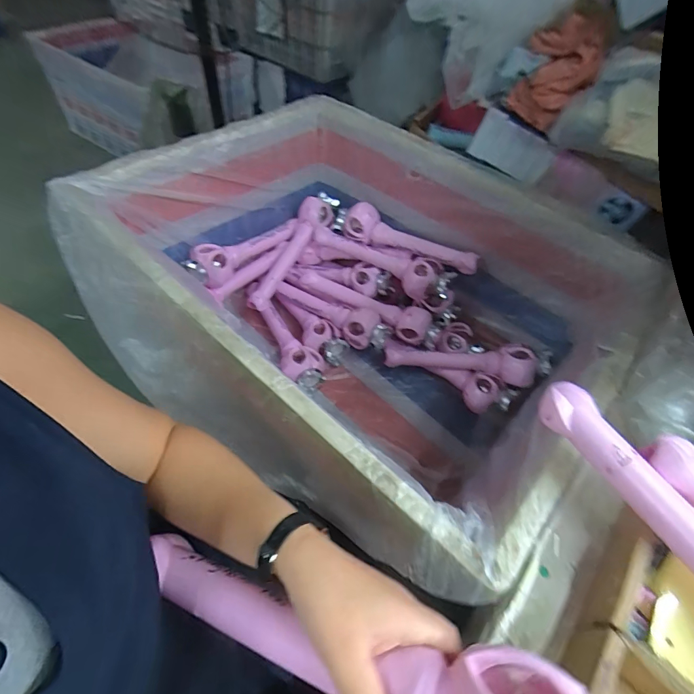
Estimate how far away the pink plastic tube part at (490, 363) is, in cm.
86.5
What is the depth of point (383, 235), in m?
0.850
